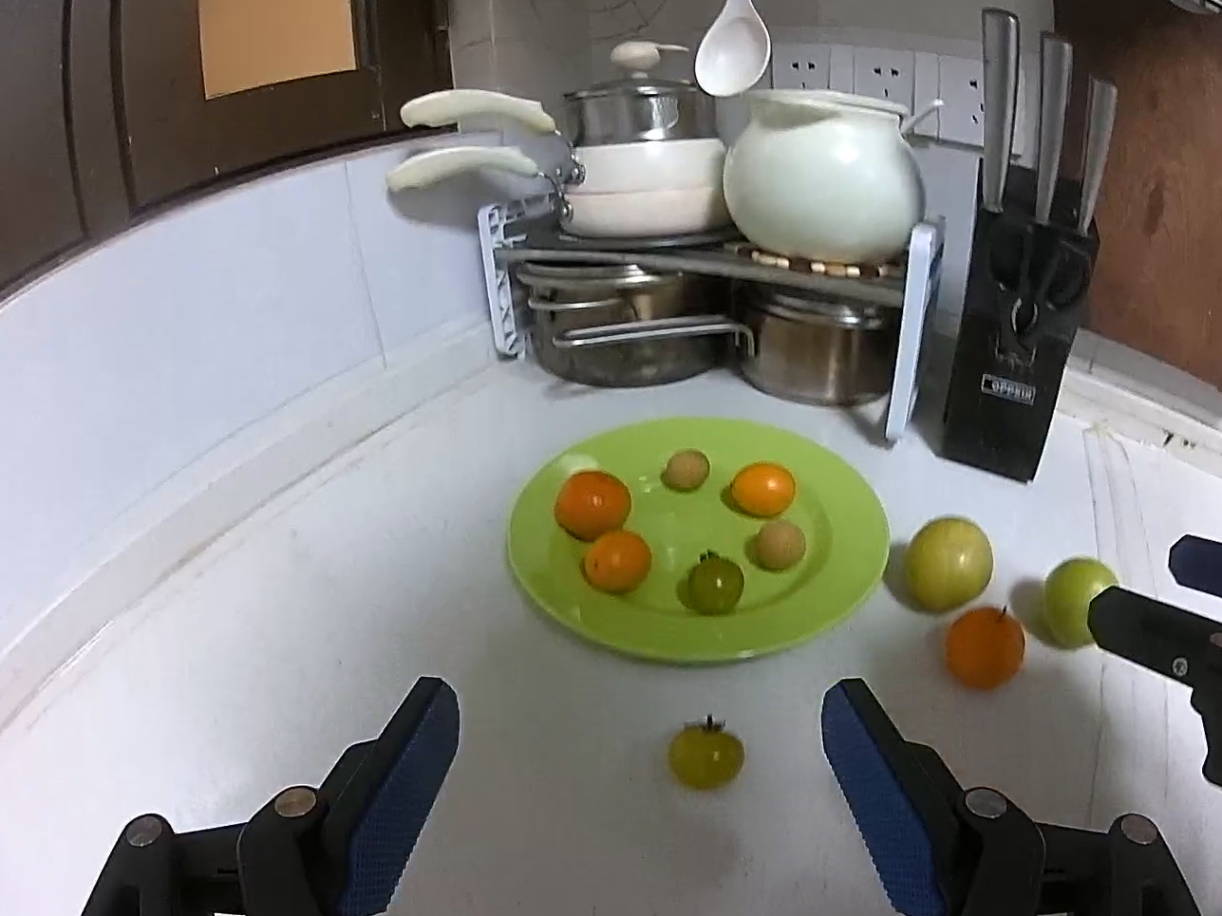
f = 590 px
Q1. width of the small orange at [591, 507] less than 84 mm?
A1. yep

Q2. Left or right: which way does the green plate at [844, 524] travel to reach the small orange at [591, 507] in this shot?
A2. left

